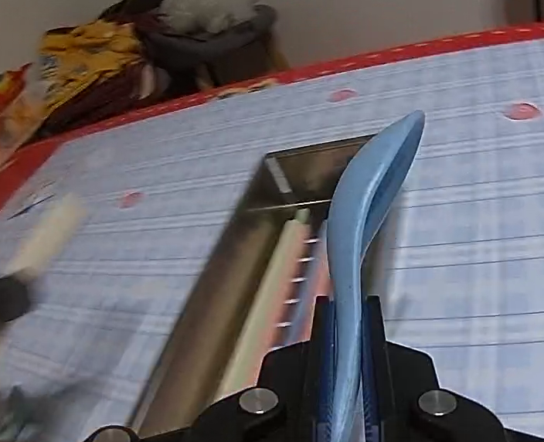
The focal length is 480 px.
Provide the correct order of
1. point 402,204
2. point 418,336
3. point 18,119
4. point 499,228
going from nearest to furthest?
point 418,336 → point 499,228 → point 402,204 → point 18,119

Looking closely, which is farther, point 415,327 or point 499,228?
point 499,228

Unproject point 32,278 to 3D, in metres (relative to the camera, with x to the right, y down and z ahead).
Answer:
(-0.106, 0.026, 0.190)

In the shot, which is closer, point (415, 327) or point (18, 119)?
point (415, 327)

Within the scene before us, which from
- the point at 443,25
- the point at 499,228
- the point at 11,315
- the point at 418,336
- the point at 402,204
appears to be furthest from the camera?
the point at 443,25

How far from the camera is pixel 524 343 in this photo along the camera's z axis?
181 mm

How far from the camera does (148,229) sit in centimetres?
39.2

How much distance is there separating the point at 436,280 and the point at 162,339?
0.165m

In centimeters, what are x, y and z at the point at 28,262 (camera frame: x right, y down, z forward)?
(-10.9, 2.0, 19.2)

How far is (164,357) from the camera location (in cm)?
21.1

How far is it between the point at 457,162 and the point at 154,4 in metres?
1.122

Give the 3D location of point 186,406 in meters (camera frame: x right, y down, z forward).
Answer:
(-0.043, 0.088, 0.213)

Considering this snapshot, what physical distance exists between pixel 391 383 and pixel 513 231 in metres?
0.179

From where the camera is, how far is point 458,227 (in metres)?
0.251

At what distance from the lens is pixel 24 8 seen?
0.988 metres

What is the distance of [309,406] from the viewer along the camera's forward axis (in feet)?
0.268

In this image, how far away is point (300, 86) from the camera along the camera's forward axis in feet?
1.643

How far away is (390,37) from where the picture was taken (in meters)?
1.171

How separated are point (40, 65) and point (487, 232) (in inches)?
43.31

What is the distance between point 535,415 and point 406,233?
0.133 metres

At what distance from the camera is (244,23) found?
41.57 inches

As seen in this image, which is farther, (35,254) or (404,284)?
(404,284)

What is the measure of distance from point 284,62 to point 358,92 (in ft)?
2.809
